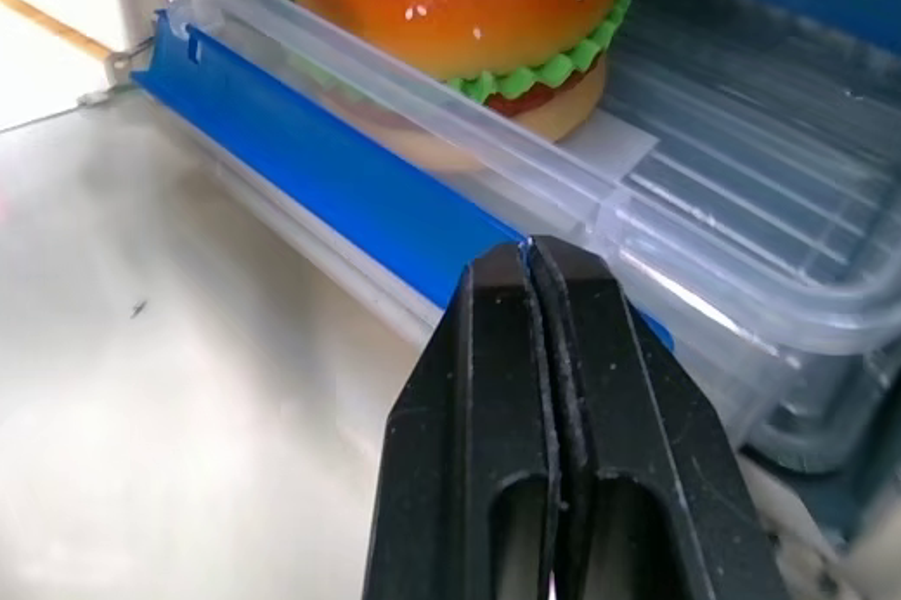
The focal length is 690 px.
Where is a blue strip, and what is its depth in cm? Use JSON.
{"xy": [416, 226], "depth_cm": 14.4}
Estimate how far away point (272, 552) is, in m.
0.16
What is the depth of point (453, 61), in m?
0.18
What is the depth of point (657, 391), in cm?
6.5
